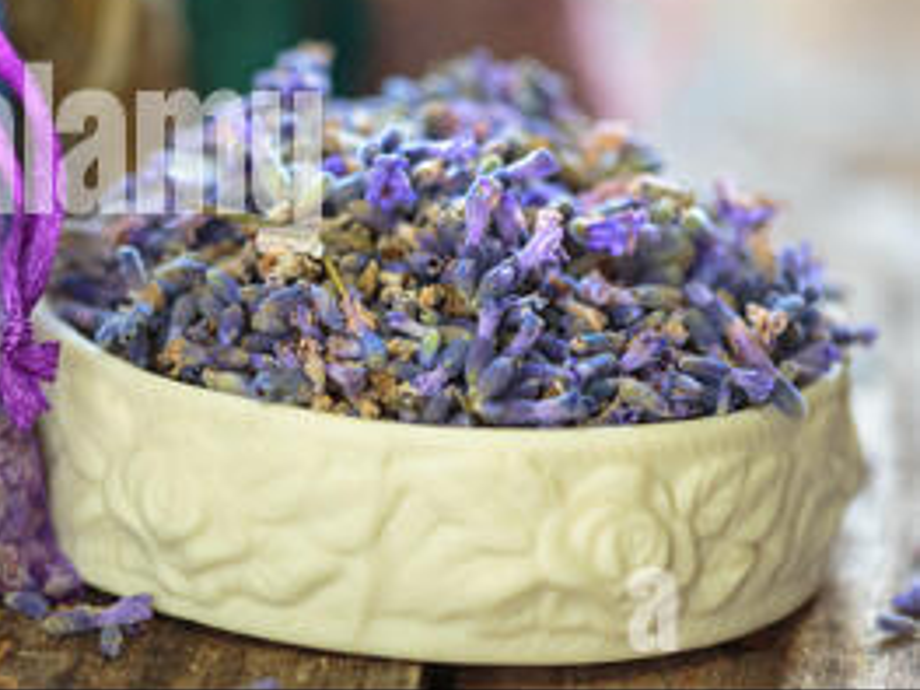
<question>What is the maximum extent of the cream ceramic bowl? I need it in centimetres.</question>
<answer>Approx. 7.5cm</answer>
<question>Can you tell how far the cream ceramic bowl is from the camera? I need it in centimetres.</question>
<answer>Approx. 31.3cm</answer>
